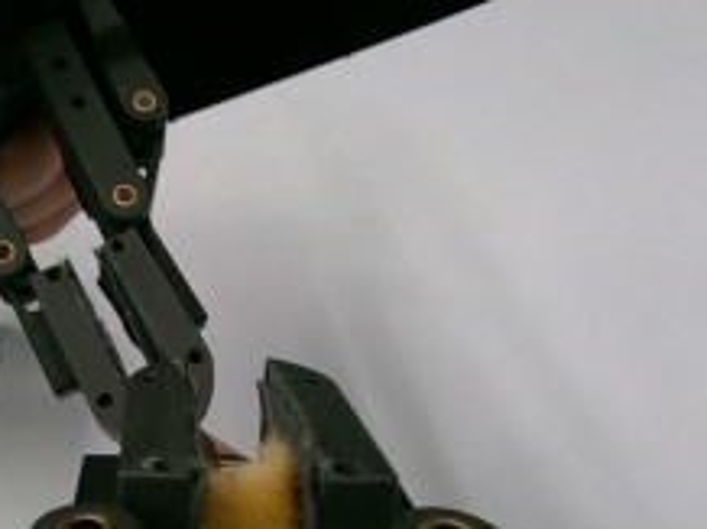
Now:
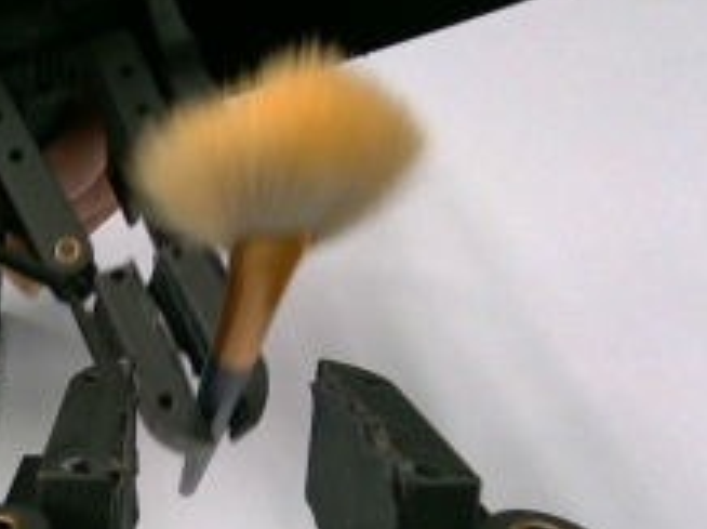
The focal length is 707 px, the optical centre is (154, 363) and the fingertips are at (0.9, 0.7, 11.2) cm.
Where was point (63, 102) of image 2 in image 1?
[10, 98]
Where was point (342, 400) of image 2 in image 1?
[279, 399]
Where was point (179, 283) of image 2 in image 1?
[120, 278]
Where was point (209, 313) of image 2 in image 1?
[150, 307]
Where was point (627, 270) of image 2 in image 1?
[614, 259]
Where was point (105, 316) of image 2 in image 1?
[44, 317]
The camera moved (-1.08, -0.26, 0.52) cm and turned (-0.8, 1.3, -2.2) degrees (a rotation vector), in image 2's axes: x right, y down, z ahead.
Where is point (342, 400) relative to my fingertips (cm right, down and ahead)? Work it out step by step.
In image 1: (279, 399)
Lens distortion: small
Corrected for the turn = (279, 399) rotated by (0.8, -1.3, 2.2) degrees = (261, 393)
Parallax in x = 261 - 342 = -81 px
Pixels from centre = 261 - 154 = 107 px
Depth = (focal length * move right - pixels from centre * move ahead) / parallax = (707 * (-1.08) - 107 * 0.52) / (-81) = (-763.56 - 55.64) / (-81) = -819.2 / (-81) = 10.1 cm
Right of the camera = (x - centre x) * depth / focal length = (342 - 154) * 10.1 / 707 = 2.7 cm
Down from the camera = (y - centre y) * depth / focal length = (400 - 363) * 10.1 / 707 = 0.5 cm
From the fingertips = (right, down, depth) - fingertips = (2.7, 0.5, 10.1) - (0.9, 0.7, 11.2) = (1.8, -0.2, -1.1) cm
Between the fingers? yes
